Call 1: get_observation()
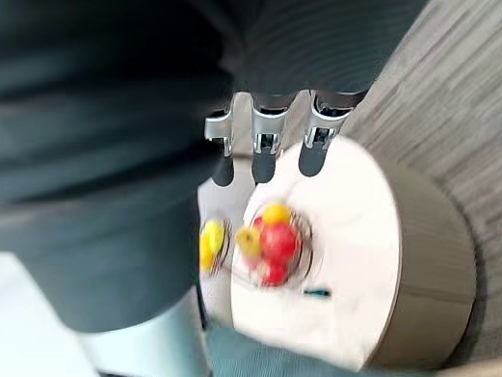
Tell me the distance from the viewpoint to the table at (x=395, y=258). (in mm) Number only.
453

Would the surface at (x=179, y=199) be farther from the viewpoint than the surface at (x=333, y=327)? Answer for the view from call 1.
nope

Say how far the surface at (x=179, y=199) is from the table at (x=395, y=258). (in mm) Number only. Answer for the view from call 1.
468

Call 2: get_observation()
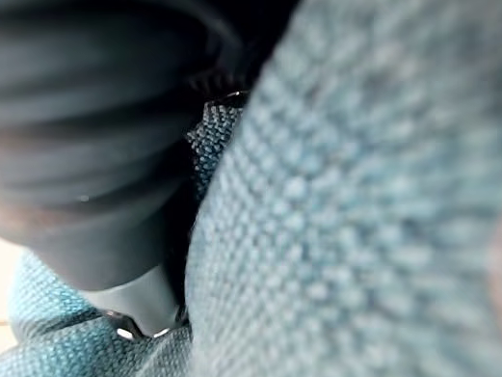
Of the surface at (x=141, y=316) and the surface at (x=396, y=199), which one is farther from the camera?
surface at (x=141, y=316)

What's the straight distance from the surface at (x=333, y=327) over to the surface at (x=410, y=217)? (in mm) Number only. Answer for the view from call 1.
237

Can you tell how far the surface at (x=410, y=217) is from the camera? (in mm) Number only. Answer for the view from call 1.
524

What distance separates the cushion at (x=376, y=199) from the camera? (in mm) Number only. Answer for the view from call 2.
33

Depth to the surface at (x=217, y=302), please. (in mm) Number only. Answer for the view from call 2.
52

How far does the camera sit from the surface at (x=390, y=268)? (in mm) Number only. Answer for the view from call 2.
32

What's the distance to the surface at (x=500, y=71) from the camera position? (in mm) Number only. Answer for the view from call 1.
597

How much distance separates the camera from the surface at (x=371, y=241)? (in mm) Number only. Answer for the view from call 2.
34

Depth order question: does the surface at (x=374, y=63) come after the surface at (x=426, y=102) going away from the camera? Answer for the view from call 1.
nope

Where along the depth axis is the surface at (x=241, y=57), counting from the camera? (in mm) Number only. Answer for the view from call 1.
67

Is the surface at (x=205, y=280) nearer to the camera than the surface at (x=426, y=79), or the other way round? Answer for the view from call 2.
surface at (x=426, y=79)

